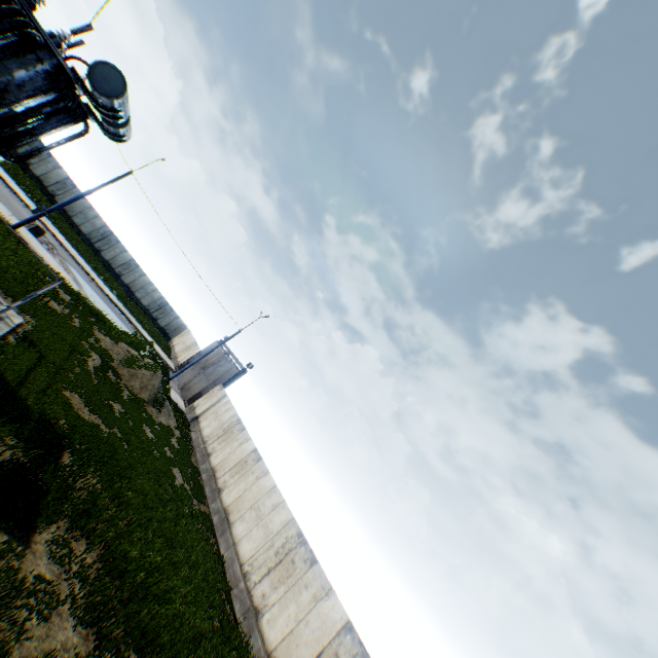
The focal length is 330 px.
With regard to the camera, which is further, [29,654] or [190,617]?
[190,617]

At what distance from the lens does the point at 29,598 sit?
6516 millimetres

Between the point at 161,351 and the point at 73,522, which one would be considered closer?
the point at 73,522

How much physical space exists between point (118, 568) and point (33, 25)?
13.0 meters

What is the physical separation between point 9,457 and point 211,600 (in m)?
8.41

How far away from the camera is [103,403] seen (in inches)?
579

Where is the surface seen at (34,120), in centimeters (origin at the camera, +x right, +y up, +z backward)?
(-709, 501, -792)

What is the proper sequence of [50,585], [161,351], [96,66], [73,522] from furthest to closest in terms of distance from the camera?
[161,351] > [73,522] > [96,66] > [50,585]

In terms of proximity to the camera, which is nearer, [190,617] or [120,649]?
[120,649]

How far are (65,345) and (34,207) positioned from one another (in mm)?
22883

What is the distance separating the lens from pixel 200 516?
1653 centimetres

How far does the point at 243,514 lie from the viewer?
1683cm

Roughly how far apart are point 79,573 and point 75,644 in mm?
1479

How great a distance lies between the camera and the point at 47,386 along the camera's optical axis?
1159 cm

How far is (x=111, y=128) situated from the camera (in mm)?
9844

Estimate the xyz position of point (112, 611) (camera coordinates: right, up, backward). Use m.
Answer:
(-5.32, -6.94, -8.09)

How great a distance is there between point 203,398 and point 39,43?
2548 cm

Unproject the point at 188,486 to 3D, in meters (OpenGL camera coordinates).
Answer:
(-7.64, -8.60, -17.92)

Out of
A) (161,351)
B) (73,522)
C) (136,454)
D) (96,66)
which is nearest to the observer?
(96,66)

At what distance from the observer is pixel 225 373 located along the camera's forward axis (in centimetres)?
3127

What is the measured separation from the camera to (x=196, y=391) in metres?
31.2

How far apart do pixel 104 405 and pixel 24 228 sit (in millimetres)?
16161

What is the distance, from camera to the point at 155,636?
8359 mm
